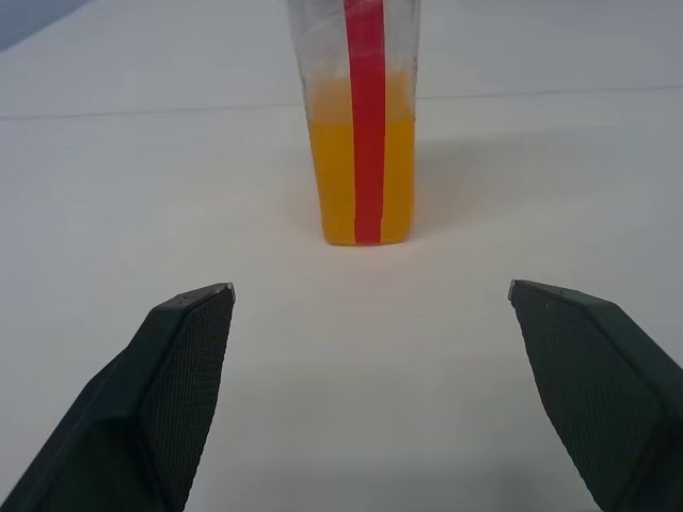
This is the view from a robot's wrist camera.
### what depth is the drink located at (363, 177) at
It's 18.8 cm away.

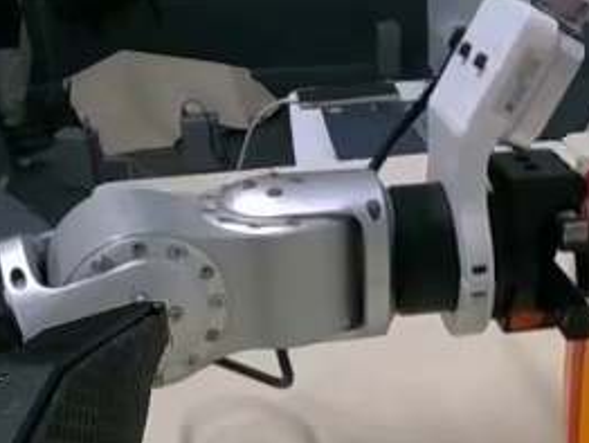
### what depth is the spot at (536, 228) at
It's 29.9 cm away.

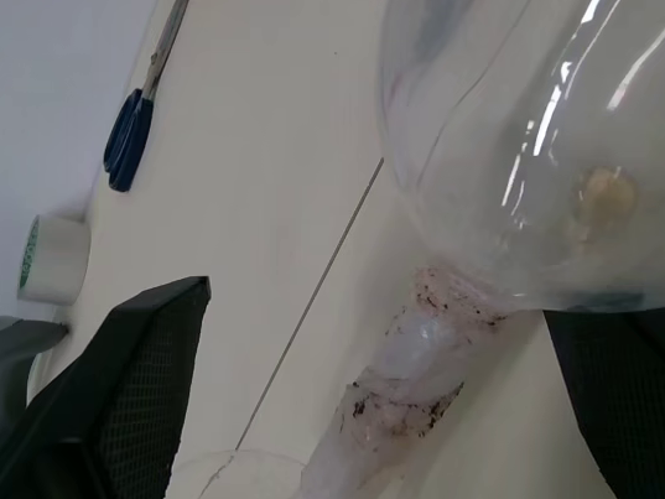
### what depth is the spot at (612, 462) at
It's 7.4 cm away.

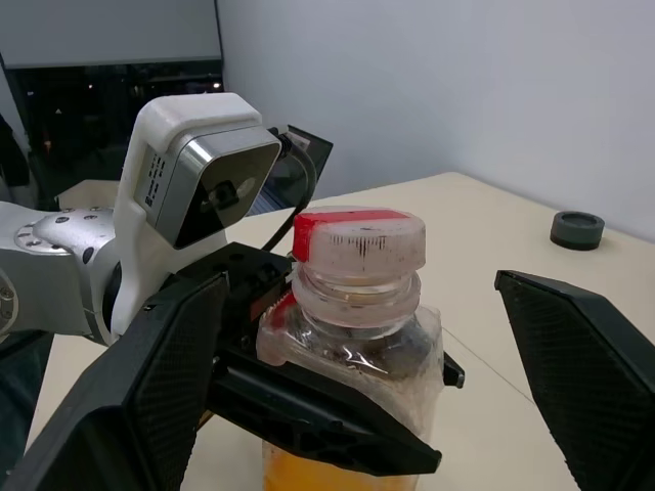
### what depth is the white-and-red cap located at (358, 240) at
It's 10.7 cm away.

